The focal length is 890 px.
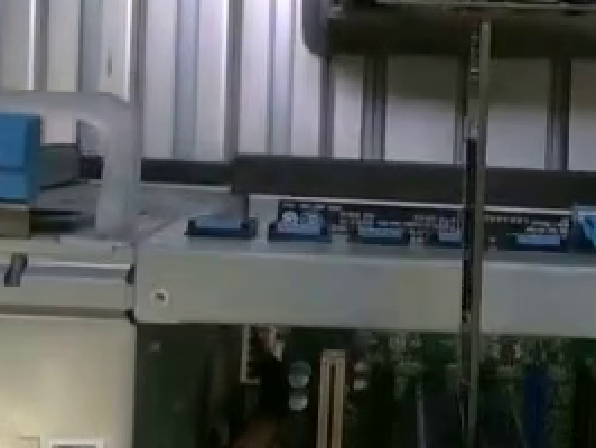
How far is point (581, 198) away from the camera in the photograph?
13.87 inches

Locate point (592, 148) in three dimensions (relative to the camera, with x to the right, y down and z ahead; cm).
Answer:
(12.7, -3.2, 36.7)

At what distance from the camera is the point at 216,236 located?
22.5cm

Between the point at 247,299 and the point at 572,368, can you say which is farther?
the point at 572,368

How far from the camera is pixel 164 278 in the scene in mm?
208

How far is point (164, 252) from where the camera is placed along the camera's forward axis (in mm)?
207

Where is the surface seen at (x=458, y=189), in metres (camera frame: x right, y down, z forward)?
(0.066, -0.014, 0.357)

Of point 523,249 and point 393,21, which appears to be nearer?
point 523,249

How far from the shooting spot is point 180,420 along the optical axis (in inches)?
10.87

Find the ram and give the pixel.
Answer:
(478, 189)

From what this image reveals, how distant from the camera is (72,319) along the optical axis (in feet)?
0.700

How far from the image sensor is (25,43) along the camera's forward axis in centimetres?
37.5

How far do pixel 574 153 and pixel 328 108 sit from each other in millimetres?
107

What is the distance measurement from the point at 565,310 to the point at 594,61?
19.6 cm

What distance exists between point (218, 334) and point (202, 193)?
55 millimetres

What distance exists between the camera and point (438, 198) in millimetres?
357
